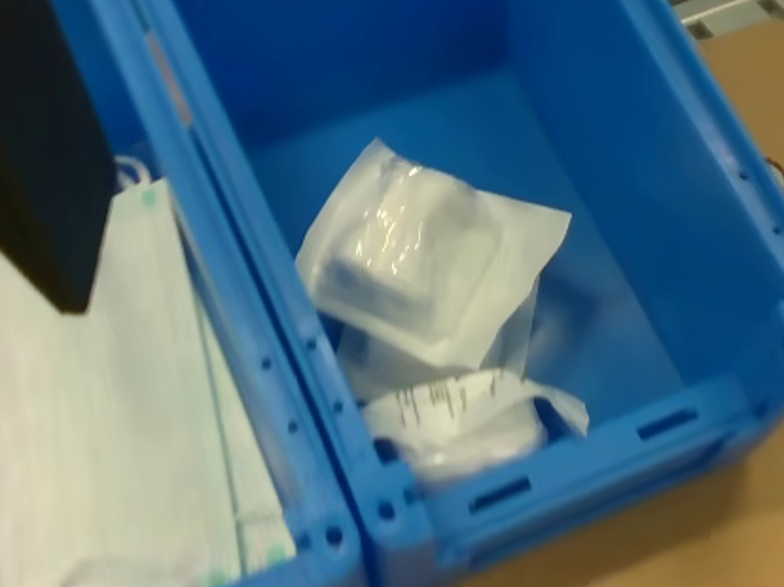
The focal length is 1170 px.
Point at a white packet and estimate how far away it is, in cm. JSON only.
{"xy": [423, 260], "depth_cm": 40.5}
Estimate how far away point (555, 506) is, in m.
0.364
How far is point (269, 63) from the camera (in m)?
0.462
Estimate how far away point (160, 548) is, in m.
0.393
